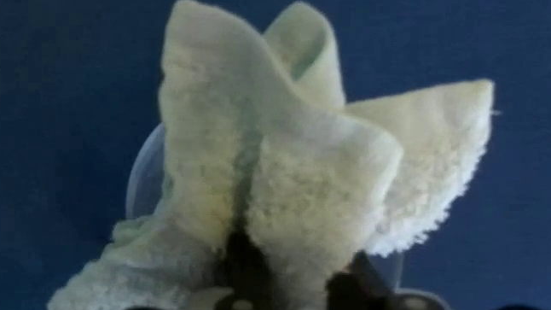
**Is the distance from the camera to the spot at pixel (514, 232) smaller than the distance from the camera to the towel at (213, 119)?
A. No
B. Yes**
A

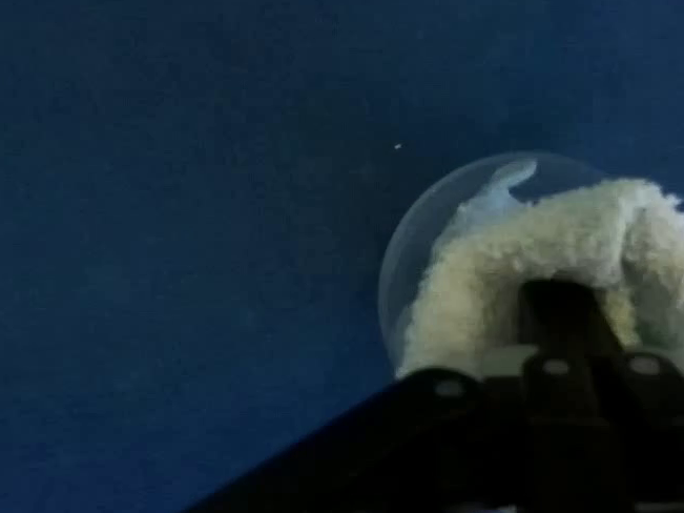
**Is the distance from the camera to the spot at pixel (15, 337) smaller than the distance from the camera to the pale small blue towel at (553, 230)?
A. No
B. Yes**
A

